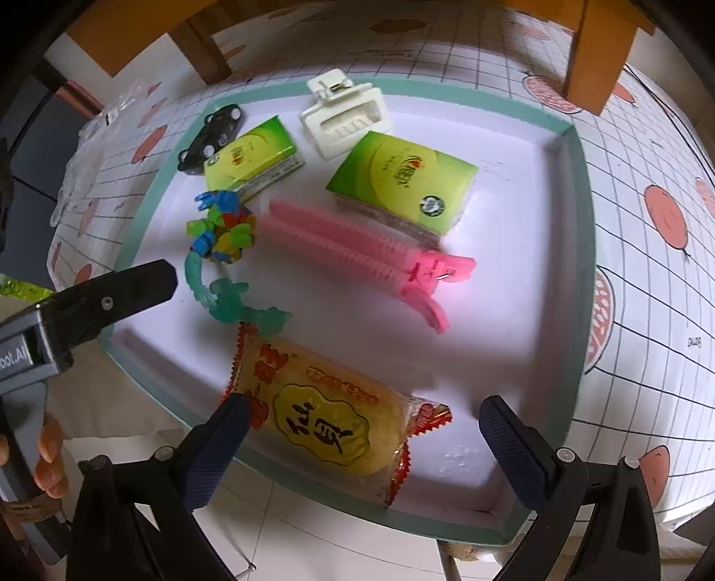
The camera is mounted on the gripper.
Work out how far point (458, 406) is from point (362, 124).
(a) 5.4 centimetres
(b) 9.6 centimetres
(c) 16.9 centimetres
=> (c)
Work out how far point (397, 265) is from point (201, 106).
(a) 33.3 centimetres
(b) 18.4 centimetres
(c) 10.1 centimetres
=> (a)
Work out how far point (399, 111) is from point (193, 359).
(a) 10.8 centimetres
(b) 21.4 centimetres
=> (b)
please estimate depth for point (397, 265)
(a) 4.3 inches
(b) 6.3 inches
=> (a)
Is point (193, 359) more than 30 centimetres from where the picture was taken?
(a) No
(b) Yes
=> (a)
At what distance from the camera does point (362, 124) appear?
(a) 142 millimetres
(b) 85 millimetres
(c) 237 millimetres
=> (a)
